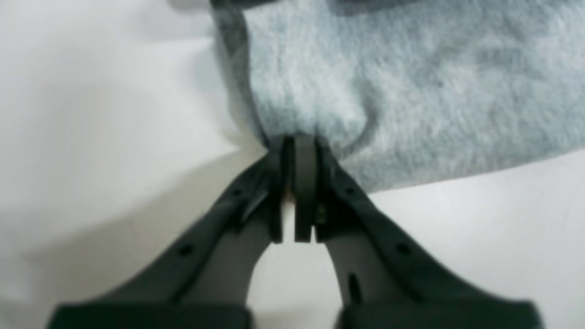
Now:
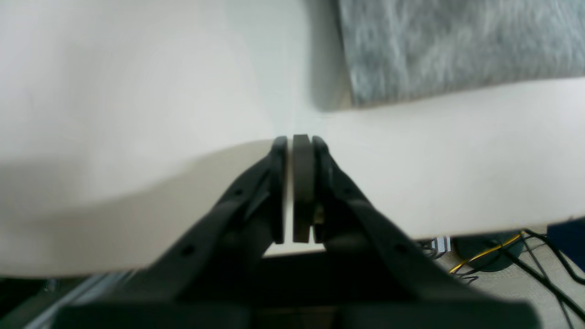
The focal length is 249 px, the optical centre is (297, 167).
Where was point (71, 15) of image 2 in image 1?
[66, 282]
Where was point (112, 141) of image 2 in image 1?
out of view
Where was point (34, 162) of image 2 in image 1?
out of view
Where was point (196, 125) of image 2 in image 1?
out of view
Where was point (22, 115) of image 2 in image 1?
out of view
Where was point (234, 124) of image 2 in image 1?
out of view
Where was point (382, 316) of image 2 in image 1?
on the gripper
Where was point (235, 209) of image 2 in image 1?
on the gripper
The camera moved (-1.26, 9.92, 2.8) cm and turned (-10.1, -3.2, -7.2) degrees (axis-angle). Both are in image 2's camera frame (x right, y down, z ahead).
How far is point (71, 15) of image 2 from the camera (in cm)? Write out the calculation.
In image 1: (66, 282)
Lens distortion: small
Corrected for the turn = (66, 282) rotated by (10.1, 3.2, 7.2) degrees = (93, 203)
Parallax in y = 203 - 15 = 188 px
Pixels from centre = 203 - 167 = 36 px
Depth = (focal length · move down - pixels from centre · move ahead) / parallax = (249 · 9.92 - 36 · 2.8) / 188 = (2470.08 - 100.8) / 188 = 2369.28 / 188 = 12.6 cm
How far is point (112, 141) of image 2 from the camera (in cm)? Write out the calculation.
In image 1: out of view, so can't triangulate
Depth ≈ 13.7 cm
